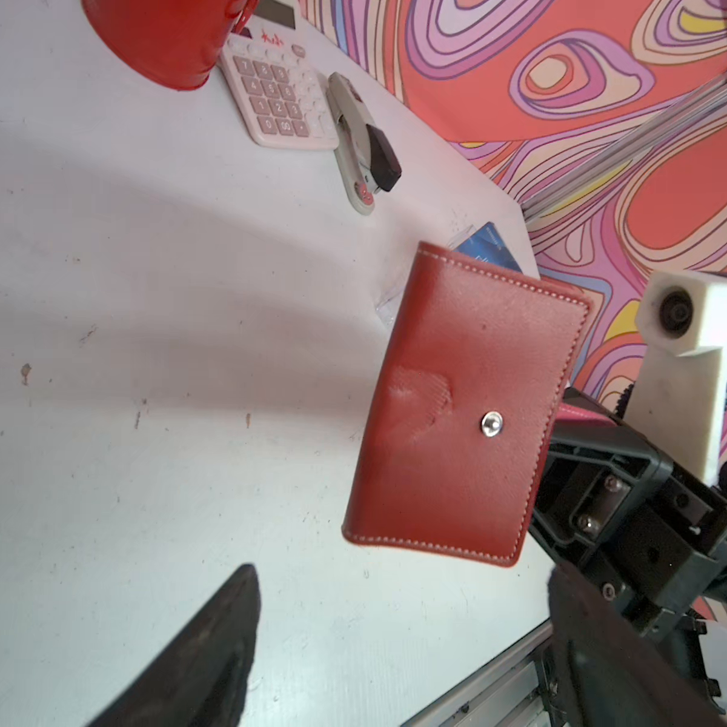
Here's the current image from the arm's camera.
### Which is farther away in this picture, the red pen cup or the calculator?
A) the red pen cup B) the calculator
B

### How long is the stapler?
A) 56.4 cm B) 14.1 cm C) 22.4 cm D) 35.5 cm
B

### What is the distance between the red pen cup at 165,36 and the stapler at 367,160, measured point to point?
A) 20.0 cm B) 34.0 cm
A

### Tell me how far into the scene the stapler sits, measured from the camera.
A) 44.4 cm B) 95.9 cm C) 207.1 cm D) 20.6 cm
A

